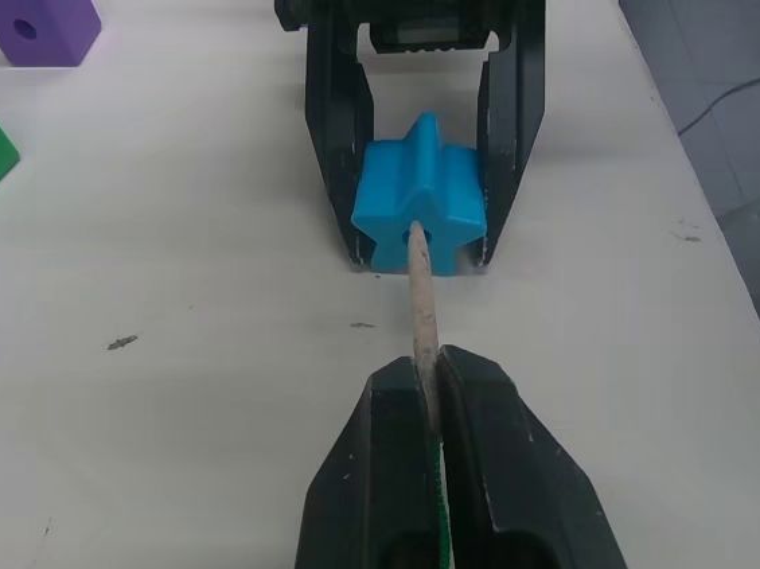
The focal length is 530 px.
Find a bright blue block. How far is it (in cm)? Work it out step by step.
Location: (417, 178)
Opposite edges: (359, 188), (482, 197)
Apparent size = sqrt((482 - 359)**2 + (197 - 188)**2) = 123 px
True size ~ 3.0 cm
Depth = focal length * true size / apparent size = 530 * 3.0 / 123 = 12.9 cm
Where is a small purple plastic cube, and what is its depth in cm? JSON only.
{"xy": [38, 32], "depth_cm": 19.6}
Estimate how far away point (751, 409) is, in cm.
11.7
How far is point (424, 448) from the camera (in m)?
0.069
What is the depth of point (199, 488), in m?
0.111
